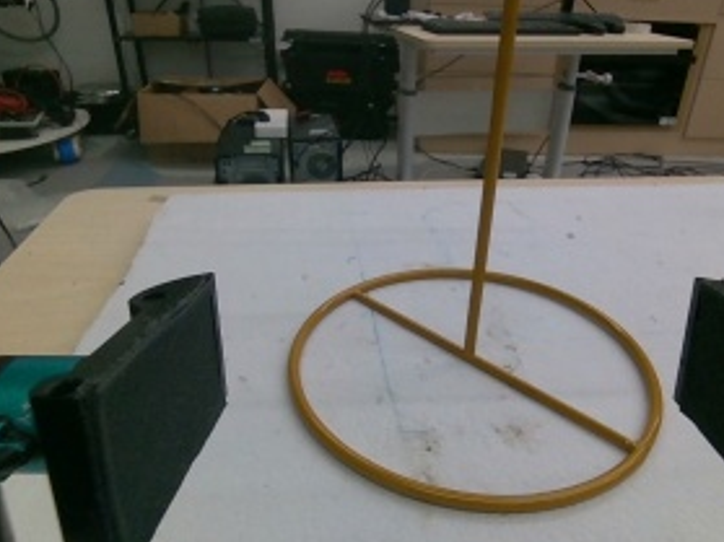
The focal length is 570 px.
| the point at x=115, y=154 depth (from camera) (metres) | 2.65 |
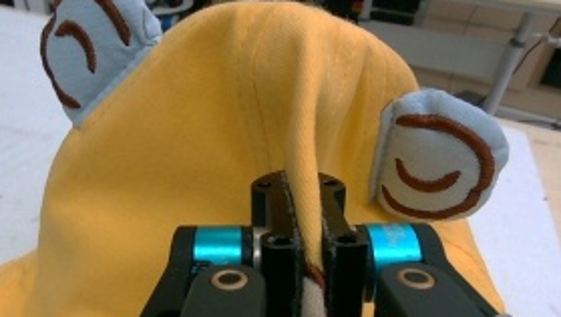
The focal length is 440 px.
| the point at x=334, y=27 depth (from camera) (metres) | 0.14 |
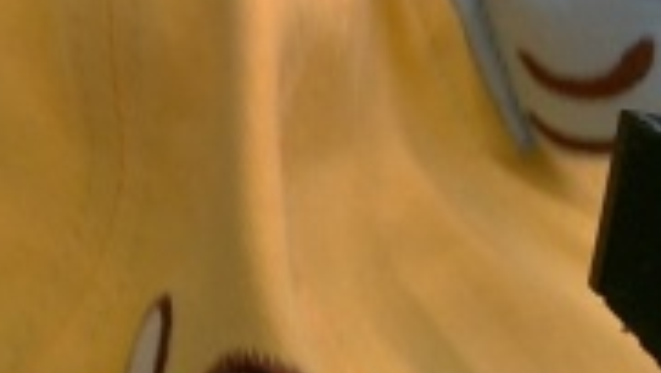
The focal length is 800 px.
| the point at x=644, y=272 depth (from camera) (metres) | 0.09 |
